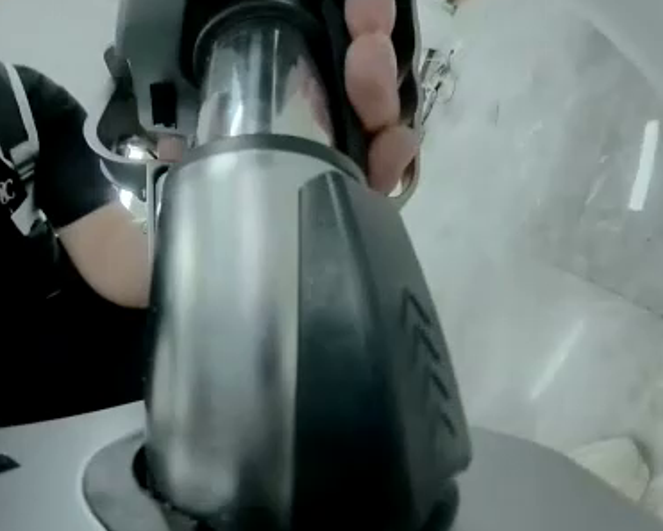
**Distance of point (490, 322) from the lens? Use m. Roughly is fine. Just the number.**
0.62

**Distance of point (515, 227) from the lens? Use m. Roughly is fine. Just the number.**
0.67

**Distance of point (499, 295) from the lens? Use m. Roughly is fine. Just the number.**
0.63

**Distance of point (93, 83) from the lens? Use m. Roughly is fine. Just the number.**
1.68

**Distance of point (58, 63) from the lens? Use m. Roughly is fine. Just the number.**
1.39

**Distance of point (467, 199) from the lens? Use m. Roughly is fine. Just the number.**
0.97

